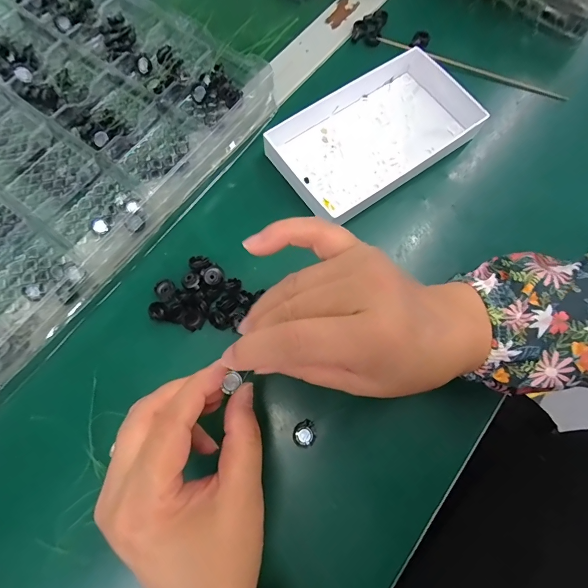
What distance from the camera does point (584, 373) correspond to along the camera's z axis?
0.206 m

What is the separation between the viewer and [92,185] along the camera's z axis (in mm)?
289

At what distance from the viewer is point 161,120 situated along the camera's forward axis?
30.6 centimetres

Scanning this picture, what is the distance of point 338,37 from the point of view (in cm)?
36.1

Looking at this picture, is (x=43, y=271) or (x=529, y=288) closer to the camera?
(x=529, y=288)

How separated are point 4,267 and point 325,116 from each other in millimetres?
298

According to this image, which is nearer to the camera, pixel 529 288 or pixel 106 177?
pixel 529 288

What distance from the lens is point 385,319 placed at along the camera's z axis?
14.4cm

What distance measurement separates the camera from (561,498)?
0.315m

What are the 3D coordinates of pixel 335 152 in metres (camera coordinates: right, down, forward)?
(0.038, -0.129, 0.318)

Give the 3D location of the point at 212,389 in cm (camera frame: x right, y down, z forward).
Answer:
(-4.1, 4.8, 17.6)

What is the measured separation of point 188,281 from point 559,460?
37.3 cm

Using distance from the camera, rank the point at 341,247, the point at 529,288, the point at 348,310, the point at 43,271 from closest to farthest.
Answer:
the point at 348,310 < the point at 341,247 < the point at 529,288 < the point at 43,271

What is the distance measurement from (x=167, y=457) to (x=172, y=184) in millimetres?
222

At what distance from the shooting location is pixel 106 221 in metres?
0.281

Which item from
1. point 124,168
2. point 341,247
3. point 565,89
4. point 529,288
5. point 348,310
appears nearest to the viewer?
point 348,310

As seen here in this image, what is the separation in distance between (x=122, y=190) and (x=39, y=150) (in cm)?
9.0

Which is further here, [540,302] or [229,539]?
[540,302]

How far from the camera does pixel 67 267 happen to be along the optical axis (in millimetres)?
270

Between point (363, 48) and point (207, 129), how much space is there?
195 millimetres

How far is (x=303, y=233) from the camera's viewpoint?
17.1 centimetres

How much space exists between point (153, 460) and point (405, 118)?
13.65 inches

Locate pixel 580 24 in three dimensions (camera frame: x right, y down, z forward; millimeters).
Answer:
(295, -277, 359)
